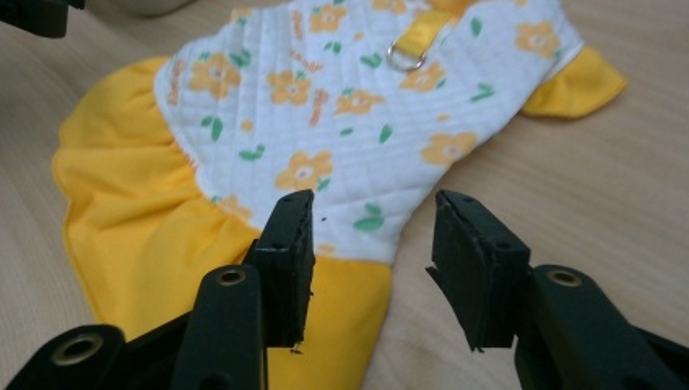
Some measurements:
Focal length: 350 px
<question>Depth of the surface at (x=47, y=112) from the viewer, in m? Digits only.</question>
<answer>0.247</answer>
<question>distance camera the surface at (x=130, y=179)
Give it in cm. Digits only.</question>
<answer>18.9</answer>
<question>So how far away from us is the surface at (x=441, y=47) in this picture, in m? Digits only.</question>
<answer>0.214</answer>
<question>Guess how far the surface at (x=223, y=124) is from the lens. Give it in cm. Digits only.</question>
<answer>20.1</answer>
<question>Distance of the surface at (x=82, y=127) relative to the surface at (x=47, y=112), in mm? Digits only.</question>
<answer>66</answer>
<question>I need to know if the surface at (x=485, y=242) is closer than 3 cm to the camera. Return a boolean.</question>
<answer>False</answer>
